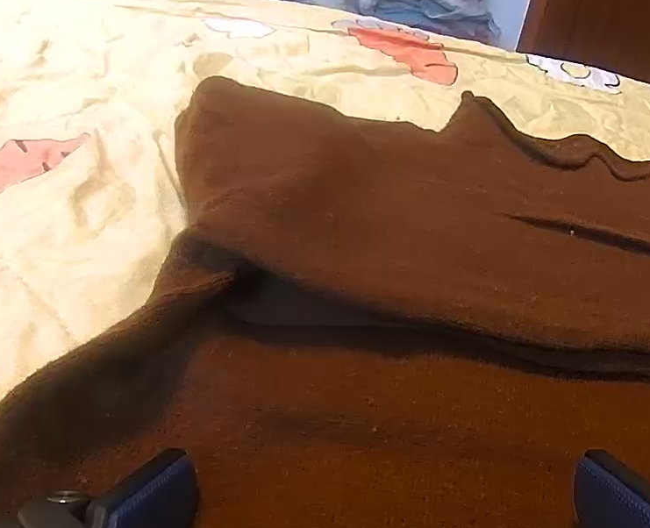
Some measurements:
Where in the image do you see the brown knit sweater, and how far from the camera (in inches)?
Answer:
(484, 261), 9 inches
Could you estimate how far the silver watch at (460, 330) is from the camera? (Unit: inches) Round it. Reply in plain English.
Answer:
I can't tell, because I don't see any silver watch.
